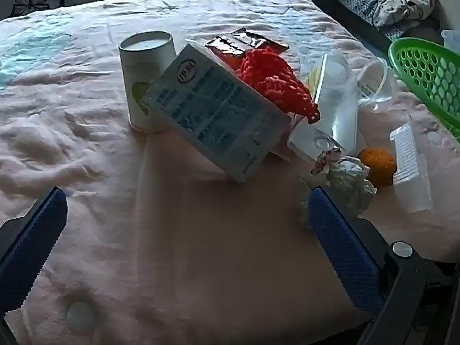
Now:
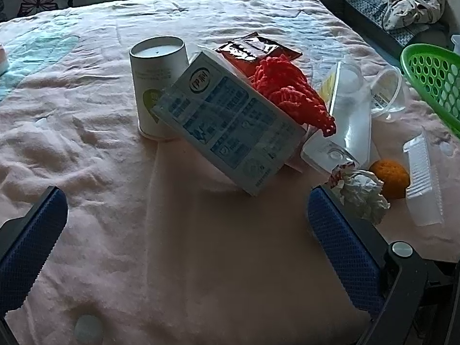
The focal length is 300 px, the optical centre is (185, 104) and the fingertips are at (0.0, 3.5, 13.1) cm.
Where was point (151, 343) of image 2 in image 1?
[141, 330]
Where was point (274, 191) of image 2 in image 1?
[262, 179]
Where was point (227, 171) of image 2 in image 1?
[214, 159]
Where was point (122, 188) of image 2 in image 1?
[112, 178]
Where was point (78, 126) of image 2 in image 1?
[70, 120]
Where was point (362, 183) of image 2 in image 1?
[347, 168]
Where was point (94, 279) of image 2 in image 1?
[85, 266]
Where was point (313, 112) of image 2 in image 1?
[298, 100]
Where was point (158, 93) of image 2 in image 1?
[146, 85]
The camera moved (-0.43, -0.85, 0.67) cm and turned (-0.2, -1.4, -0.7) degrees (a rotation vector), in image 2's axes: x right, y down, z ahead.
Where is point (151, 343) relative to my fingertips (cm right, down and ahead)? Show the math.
In image 1: (141, 330)
Lens distortion: too large to triangulate
Depth ≈ 14.6 cm
Right of the camera ≈ -2.2 cm
Down from the camera ≈ 15.3 cm
From the fingertips = (right, down, depth) - fingertips = (-2.2, 15.3, 14.6) - (0.0, 3.5, 13.1) = (-2.2, 11.8, 1.5) cm
Would the fingertips close on that exact spot? no
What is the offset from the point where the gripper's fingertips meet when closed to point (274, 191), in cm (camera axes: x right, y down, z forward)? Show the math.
In image 1: (262, 179)
Lens distortion: too large to triangulate
Depth ≈ 24.1 cm
Right of the camera ≈ 7.6 cm
Down from the camera ≈ 7.5 cm
From the fingertips = (right, down, depth) - fingertips = (7.6, 7.5, 24.1) - (0.0, 3.5, 13.1) = (7.6, 4.0, 11.0) cm
Would the fingertips close on that exact spot? no
